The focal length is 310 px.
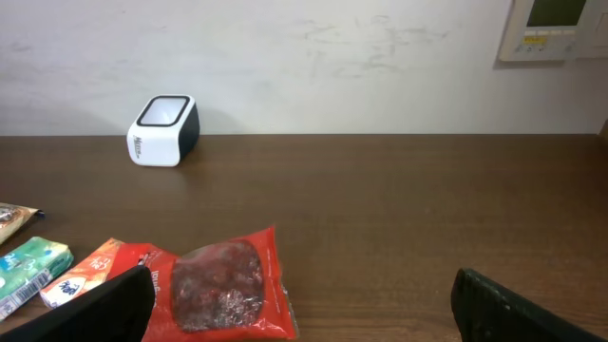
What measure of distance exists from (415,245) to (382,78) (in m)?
0.35

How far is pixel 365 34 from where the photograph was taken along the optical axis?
1.769 feet

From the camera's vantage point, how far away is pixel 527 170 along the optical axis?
0.49 metres

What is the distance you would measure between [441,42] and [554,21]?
0.594 feet

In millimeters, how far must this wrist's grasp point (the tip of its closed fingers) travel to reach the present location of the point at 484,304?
50

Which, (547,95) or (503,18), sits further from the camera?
(547,95)

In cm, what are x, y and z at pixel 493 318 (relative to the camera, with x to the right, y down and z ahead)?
(4.7, 3.6, 7.5)

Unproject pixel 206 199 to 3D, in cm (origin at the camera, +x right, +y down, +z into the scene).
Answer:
(-13.3, 4.1, 43.4)

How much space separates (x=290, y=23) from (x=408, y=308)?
47.3cm

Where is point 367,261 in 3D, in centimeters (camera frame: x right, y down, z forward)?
(7.0, 9.7, 32.6)

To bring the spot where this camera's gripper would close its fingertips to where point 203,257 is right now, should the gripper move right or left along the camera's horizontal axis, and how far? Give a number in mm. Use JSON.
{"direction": "left", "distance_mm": 88}

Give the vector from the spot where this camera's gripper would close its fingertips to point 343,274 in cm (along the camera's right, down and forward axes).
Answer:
(4.3, 7.1, 21.7)

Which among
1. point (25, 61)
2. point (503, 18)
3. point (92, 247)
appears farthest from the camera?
point (25, 61)

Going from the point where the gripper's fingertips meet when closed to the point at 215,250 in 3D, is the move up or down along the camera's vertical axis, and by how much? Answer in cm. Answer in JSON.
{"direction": "down", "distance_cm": 4.0}

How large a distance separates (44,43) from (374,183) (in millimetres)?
644

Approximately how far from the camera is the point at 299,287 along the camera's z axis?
0.30 meters

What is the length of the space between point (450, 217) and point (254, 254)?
25.7 centimetres

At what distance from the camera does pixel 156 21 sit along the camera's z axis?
0.54 metres

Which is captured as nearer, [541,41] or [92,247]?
[92,247]

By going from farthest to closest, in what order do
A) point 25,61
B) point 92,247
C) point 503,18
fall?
point 25,61 → point 503,18 → point 92,247

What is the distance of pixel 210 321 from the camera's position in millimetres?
237

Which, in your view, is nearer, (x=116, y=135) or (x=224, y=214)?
(x=224, y=214)

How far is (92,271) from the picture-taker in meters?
0.28

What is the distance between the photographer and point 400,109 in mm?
608

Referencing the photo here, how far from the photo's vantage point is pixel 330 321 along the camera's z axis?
0.871 ft

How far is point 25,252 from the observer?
12.13 inches

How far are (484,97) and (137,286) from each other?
66.5 cm
